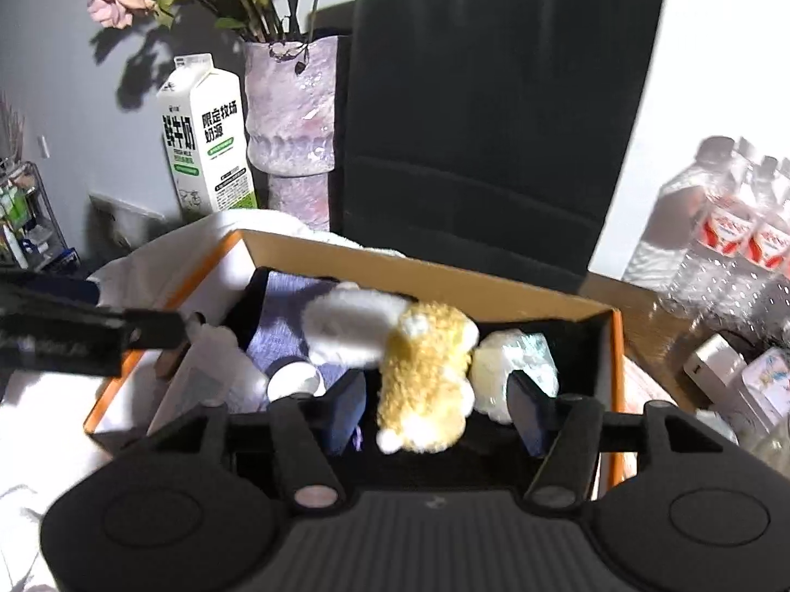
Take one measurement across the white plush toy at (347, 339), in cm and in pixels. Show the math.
Physical size ≈ 5.4 cm
Opposite edges: (340, 367), (361, 288)
Apparent size = √((361 − 340)² + (367 − 288)²) = 82 px
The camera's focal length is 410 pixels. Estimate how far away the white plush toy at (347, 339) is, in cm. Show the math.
Depth = focal length × physical size ÷ apparent size = 410 × 5.4 ÷ 82 = 27.0 cm
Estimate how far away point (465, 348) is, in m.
0.250
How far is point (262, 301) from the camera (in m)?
0.323
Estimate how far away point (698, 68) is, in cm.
29.3
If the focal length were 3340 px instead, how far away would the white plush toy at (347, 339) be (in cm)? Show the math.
Depth = focal length × physical size ÷ apparent size = 3340 × 5.4 ÷ 82 = 220.0 cm
